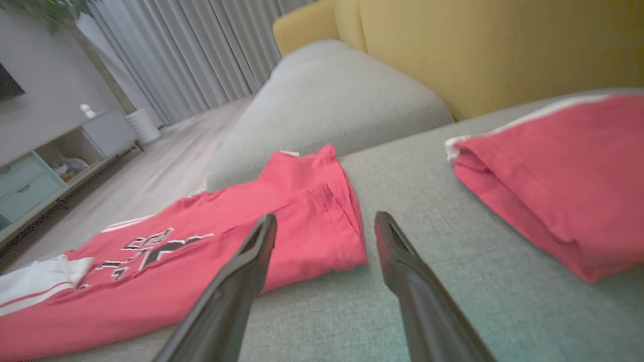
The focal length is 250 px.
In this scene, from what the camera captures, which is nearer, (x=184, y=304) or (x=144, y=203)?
(x=184, y=304)

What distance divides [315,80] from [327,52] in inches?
33.06

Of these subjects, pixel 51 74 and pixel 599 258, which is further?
pixel 51 74

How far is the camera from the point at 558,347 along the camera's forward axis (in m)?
0.103

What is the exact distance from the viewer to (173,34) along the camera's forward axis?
2884 mm

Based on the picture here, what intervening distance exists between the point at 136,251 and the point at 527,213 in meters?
0.359

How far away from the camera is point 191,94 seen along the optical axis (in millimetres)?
3266

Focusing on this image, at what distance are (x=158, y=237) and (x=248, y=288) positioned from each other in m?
0.272

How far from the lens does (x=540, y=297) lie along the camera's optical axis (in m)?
0.120

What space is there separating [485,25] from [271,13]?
126.48 inches

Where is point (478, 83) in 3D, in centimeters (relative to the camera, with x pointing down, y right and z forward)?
(-21.1, 28.1, 43.8)

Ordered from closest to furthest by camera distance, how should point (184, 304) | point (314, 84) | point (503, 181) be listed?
point (503, 181) < point (184, 304) < point (314, 84)

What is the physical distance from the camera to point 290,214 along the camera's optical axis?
0.693 feet

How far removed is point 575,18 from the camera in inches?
12.57

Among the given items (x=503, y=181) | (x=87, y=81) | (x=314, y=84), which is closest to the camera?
(x=503, y=181)

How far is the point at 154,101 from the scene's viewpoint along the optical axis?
3272mm

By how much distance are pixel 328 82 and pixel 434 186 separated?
61.2 cm

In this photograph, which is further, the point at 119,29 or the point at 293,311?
the point at 119,29

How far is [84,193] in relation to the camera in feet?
6.777

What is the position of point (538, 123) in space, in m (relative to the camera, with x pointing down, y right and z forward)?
(-0.059, 0.163, 0.182)

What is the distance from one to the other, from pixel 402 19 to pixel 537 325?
0.830 metres

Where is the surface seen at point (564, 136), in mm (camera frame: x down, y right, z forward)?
(-44, 163, 161)

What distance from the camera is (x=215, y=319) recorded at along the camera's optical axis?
0.063m
